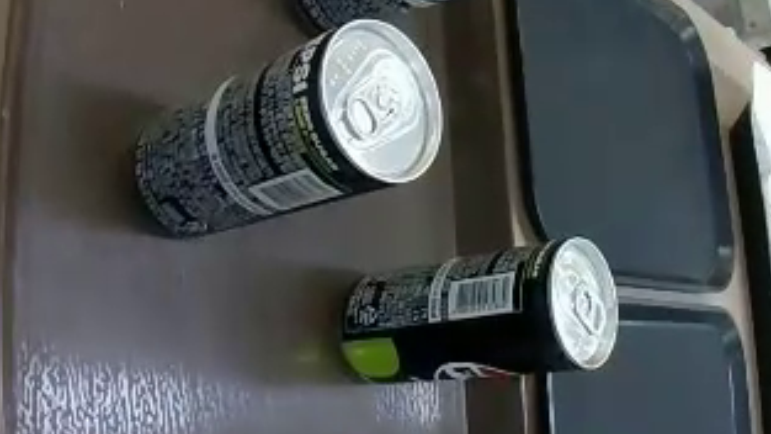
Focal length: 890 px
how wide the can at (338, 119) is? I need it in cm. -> About 4.5 cm, judging by the image.
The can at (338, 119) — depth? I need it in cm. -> 25.5 cm, roughly.
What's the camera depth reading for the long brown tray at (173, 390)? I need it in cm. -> Somewhere near 32.8 cm.
